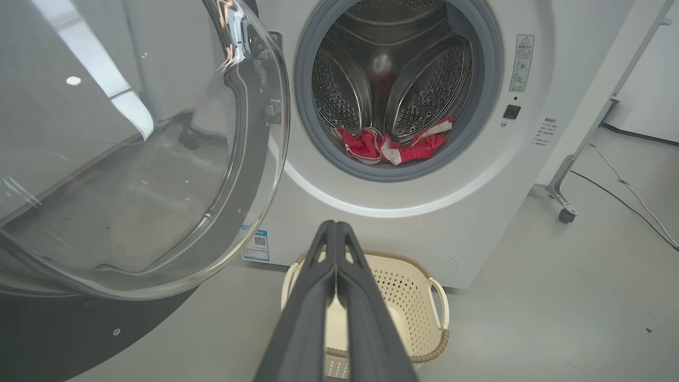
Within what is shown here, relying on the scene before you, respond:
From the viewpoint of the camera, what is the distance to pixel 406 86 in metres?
0.650

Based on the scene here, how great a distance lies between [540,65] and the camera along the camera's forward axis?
333 mm

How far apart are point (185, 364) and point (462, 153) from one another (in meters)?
0.571

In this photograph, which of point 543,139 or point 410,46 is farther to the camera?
point 410,46

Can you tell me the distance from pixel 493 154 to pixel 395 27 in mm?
352

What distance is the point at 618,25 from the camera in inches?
11.78

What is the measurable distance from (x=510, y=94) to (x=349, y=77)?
0.341 m

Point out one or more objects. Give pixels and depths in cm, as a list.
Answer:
- drum [424, 79]: 63.5 cm

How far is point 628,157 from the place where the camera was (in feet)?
5.240

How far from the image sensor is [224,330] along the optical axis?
0.472m

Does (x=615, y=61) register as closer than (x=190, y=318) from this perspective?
No

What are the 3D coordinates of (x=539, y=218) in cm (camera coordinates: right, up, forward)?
(71.4, -12.0, 91.3)

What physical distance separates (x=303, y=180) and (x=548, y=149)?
1.285 feet

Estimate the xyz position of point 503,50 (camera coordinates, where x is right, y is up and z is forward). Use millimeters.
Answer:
(215, 178, 335)

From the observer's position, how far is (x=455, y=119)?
0.425 meters

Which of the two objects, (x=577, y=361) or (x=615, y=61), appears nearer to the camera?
(x=577, y=361)

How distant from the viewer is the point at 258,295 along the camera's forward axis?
1.766 ft

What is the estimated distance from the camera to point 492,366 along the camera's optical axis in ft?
1.558
